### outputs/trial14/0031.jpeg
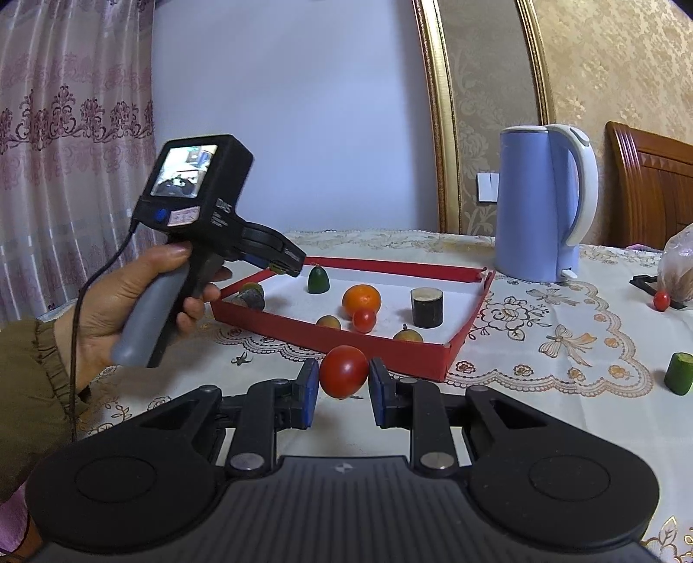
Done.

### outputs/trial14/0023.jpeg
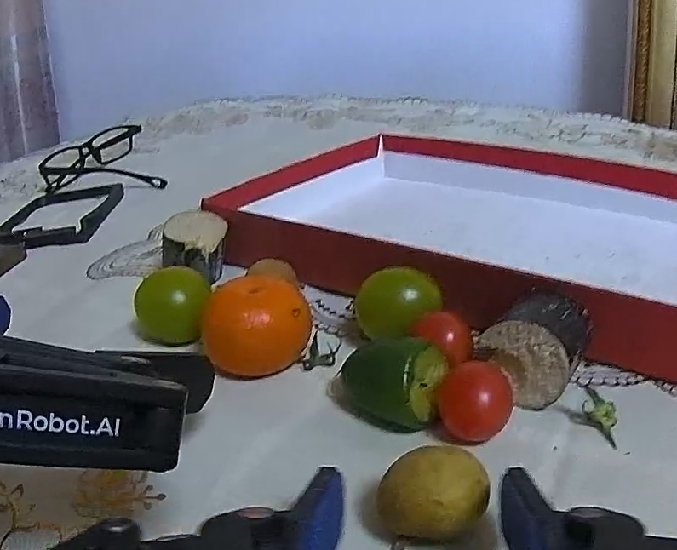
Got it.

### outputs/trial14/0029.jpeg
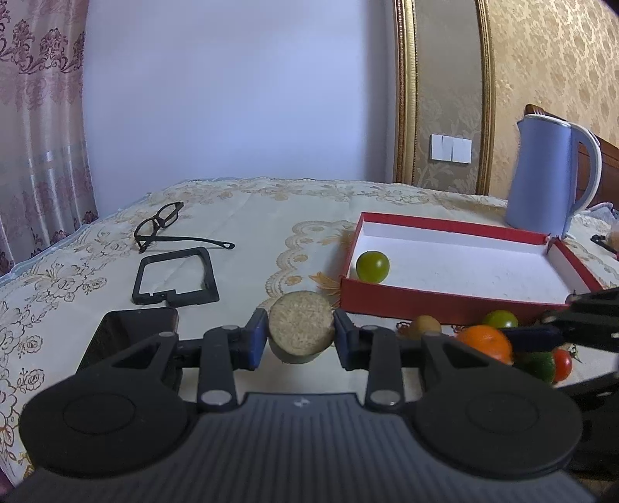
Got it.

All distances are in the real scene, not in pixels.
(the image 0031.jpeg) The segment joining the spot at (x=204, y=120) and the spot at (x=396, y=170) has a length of 848 millimetres.
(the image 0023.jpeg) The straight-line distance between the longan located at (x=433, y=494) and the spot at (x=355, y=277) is 151 millimetres.
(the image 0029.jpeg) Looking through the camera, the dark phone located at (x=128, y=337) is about 199 millimetres away.
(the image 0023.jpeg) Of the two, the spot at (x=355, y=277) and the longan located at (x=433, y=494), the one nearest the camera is the longan located at (x=433, y=494).
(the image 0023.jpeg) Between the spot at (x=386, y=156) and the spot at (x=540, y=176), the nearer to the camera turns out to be the spot at (x=540, y=176).
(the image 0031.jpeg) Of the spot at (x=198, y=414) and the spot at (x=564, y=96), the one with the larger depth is the spot at (x=564, y=96).
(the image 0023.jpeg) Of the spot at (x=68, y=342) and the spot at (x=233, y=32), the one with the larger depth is the spot at (x=233, y=32).
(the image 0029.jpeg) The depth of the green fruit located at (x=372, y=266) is 278 millimetres.
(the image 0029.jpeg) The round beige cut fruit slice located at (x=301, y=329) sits 127 millimetres from the camera.
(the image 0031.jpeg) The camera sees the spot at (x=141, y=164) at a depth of 1224 millimetres.
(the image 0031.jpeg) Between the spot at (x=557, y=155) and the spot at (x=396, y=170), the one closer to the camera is the spot at (x=557, y=155).
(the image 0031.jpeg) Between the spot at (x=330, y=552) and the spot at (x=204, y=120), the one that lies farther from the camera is the spot at (x=204, y=120).
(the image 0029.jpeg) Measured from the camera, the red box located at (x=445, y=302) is 218 millimetres away.
